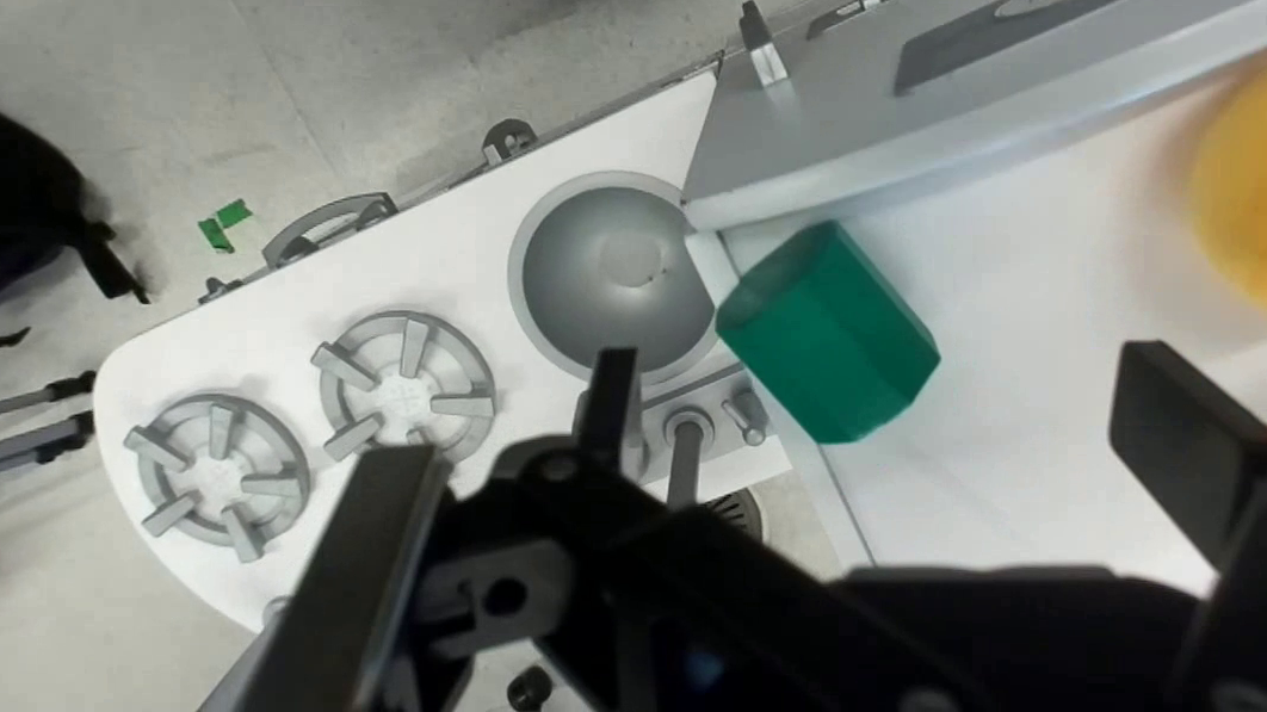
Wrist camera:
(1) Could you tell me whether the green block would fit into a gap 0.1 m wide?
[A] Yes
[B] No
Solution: A
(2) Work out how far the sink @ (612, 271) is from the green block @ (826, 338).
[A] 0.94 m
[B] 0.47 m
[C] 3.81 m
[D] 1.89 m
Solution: B
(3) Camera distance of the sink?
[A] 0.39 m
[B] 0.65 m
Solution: B
